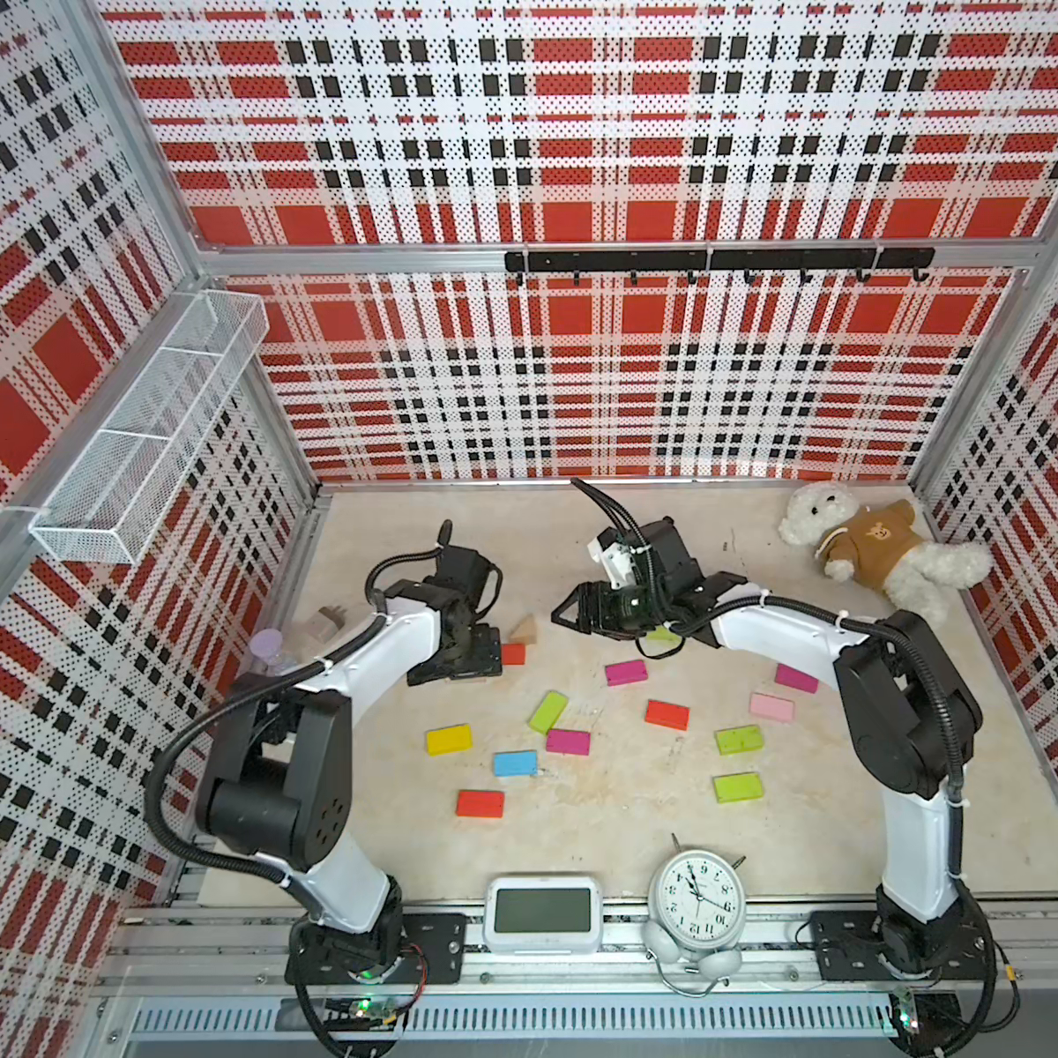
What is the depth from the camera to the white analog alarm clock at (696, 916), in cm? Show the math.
Edge pixels: (650, 909), (743, 924)
True span ≈ 10.6 cm
Span in pixels = √((743 - 650)² + (924 - 909)²) = 94 px
Focal length ≈ 650 px
Distance = focal length × true span / span in pixels = 650 × 10.6 / 94 = 73.3 cm
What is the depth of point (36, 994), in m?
0.656
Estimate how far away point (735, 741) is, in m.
0.903
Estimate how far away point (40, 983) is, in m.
0.660
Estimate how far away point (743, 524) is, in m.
1.172
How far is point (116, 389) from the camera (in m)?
0.752
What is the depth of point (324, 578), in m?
1.116
